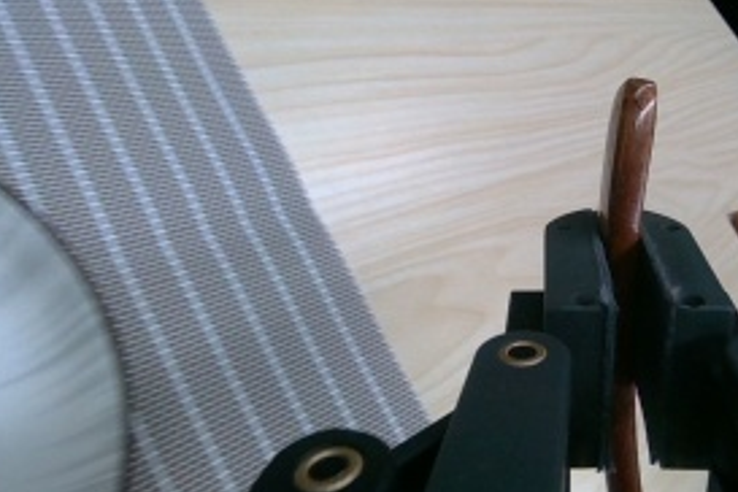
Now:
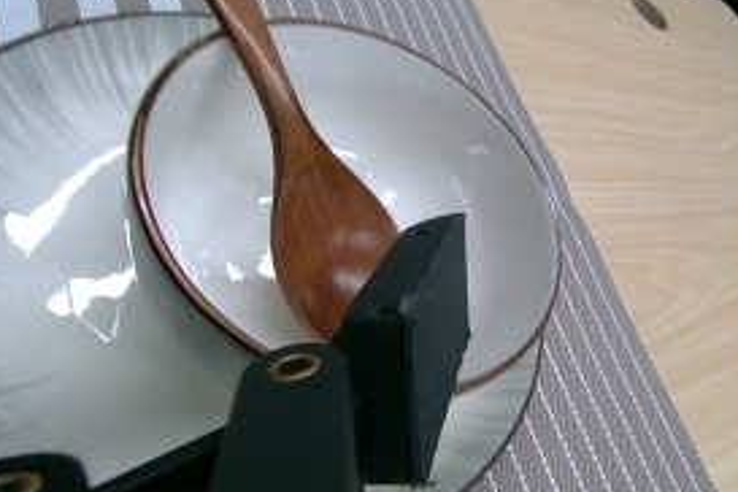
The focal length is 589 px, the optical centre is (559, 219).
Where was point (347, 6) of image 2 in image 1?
out of view
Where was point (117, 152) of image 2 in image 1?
out of view
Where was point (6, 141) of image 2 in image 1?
out of view
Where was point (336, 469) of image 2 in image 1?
on the gripper
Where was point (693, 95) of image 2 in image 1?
[547, 0]
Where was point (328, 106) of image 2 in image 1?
out of view
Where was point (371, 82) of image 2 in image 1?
out of view
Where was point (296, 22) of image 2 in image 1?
out of view
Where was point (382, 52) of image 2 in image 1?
out of view
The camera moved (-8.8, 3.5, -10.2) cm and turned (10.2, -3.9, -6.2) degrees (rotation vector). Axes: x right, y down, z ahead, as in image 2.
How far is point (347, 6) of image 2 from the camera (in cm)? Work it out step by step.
In image 1: out of view, so can't triangulate
Depth by eye ≈ 30.3 cm
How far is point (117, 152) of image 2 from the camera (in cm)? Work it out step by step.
In image 1: out of view, so can't triangulate
Depth by eye ≈ 18.5 cm
